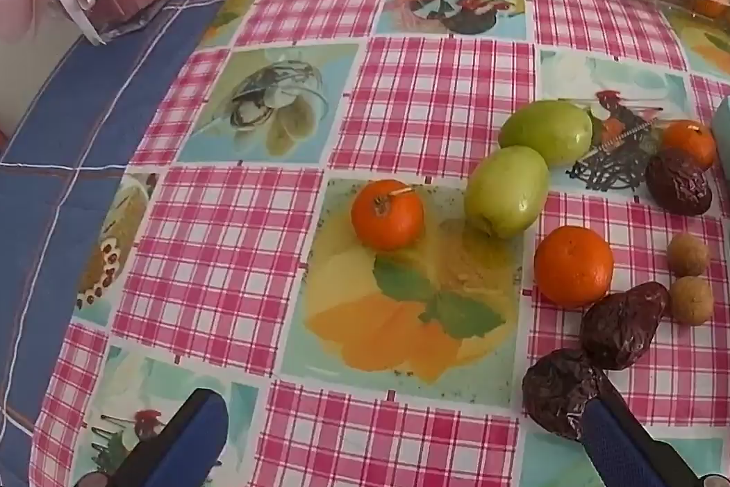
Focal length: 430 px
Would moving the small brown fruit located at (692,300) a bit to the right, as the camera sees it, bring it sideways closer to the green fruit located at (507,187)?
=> no
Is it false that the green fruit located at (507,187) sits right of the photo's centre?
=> no
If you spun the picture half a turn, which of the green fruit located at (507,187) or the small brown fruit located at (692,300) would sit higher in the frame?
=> the small brown fruit
